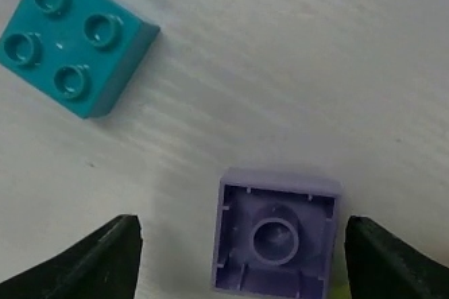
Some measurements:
Prompt: Does moving the cyan-blue plastic brick near (73,42) rightward, as the camera sees it, eat into the gap between it and the purple brick near (277,224)?
A: yes
B: no
Response: A

Prompt: For a loop over y counting up from 0 in top-left-origin pixel coordinates, which is reached first, the cyan-blue plastic brick near (73,42) or the purple brick near (277,224)?
A: the purple brick
B: the cyan-blue plastic brick
Response: B

Prompt: In top-left-origin pixel coordinates, would checking whether the y of the cyan-blue plastic brick near (73,42) is below the y of the purple brick near (277,224) numerically return true?
A: no
B: yes
Response: B

